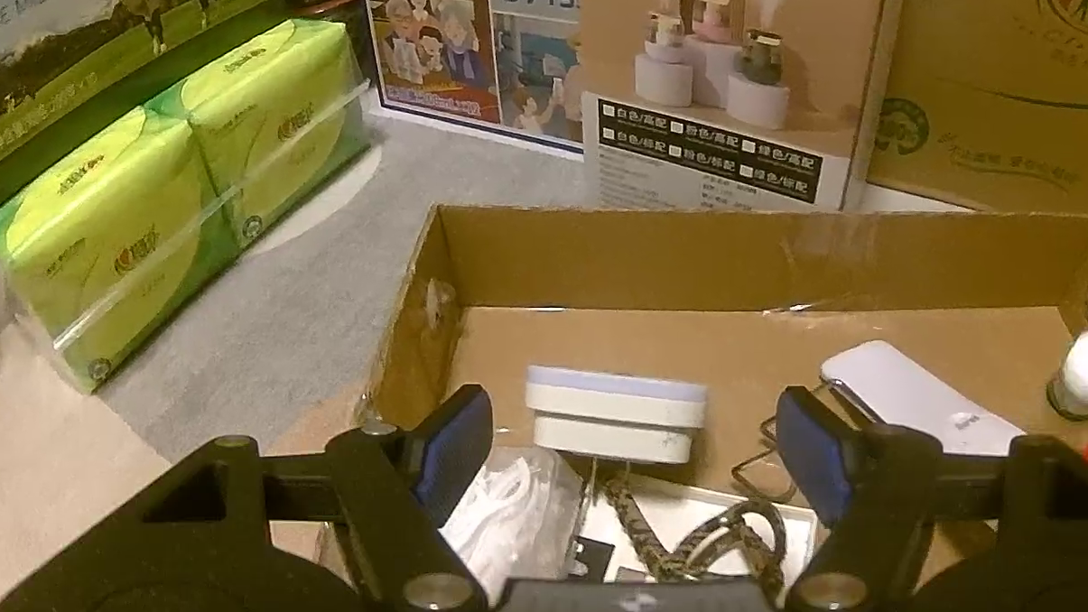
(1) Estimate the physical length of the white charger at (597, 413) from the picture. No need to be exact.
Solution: 6 centimeters
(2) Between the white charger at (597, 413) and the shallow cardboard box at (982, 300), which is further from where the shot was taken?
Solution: the shallow cardboard box
